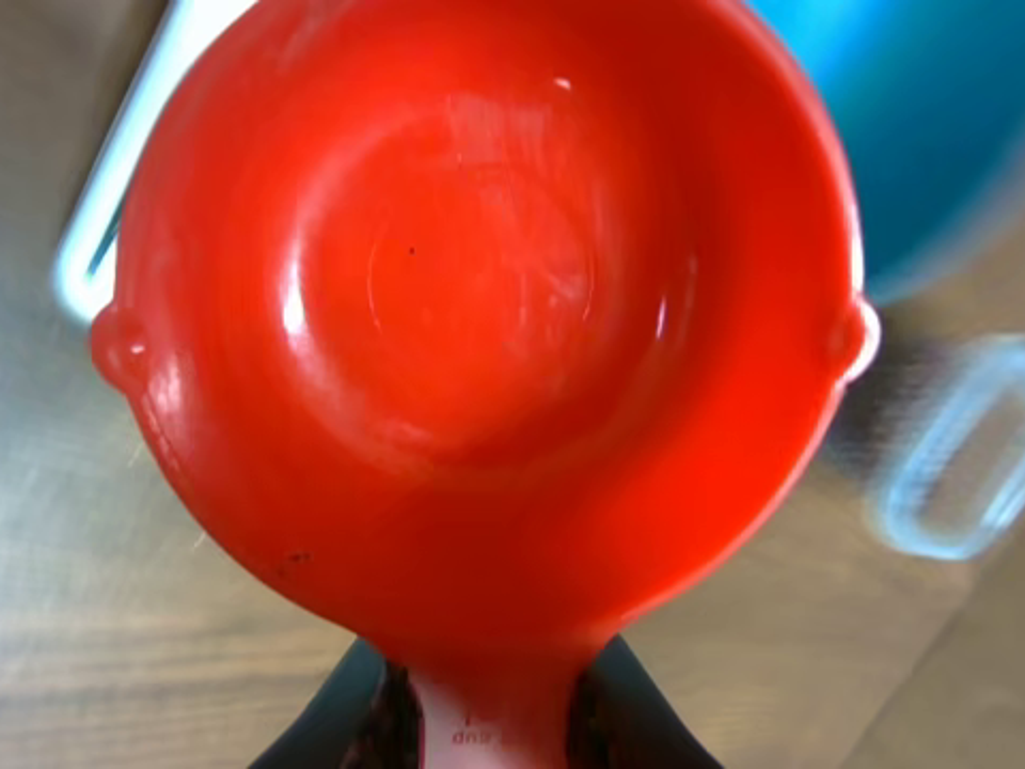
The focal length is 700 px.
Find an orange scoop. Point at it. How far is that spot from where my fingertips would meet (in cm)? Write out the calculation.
Where the fingertips would meet: pixel (497, 632), depth ≈ 9.5 cm
Orange scoop: pixel (485, 332), depth ≈ 8.6 cm
Forward = object depth - fingertip depth = 8.6 - 9.5 = -0.9 cm
Right of the fingertips ≈ -0.1 cm
Down from the fingertips ≈ -4.0 cm
Distance = sqrt(forward^2 + right^2 + down^2) = sqrt((-0.9)^2 + (-0.1)^2 + (-4.0)^2) = 4.1 cm
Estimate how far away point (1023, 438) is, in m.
0.415
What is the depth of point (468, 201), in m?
0.082
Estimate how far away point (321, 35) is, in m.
0.071
